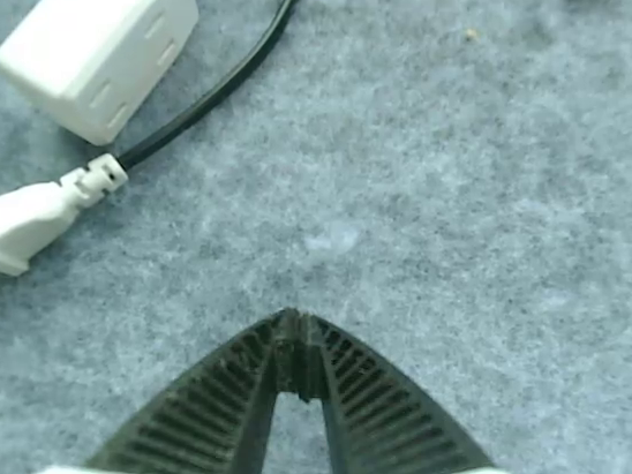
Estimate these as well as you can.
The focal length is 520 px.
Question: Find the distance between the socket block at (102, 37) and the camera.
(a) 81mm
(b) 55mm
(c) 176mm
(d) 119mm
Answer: d

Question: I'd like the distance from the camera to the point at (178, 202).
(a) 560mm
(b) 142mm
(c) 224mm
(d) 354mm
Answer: b

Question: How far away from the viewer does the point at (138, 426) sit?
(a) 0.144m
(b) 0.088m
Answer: b

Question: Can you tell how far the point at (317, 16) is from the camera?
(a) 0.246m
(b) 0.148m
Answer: b

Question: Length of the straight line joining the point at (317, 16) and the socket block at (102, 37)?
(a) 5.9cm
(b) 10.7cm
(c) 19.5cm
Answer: a

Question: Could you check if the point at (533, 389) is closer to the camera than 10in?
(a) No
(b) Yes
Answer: b

